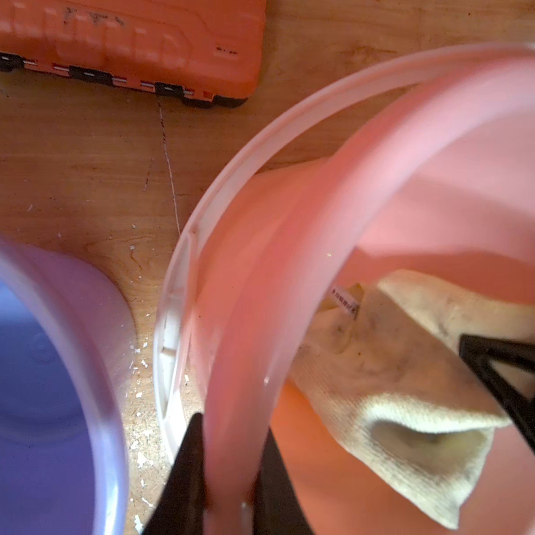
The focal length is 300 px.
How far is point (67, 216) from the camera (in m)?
0.269
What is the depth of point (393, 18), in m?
0.311
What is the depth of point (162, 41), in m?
0.223
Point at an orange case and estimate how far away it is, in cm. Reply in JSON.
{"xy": [183, 49], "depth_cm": 22.6}
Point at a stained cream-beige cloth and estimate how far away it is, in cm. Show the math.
Location: (409, 385)
Edges: (361, 460), (467, 290)
Size in pixels = sqrt((467 - 361)^2 + (460 - 290)^2) = 200 px
Actual size ≈ 11.1 cm
Depth = focal length * actual size / size in pixels = 300 * 11.1 / 200 = 16.6 cm
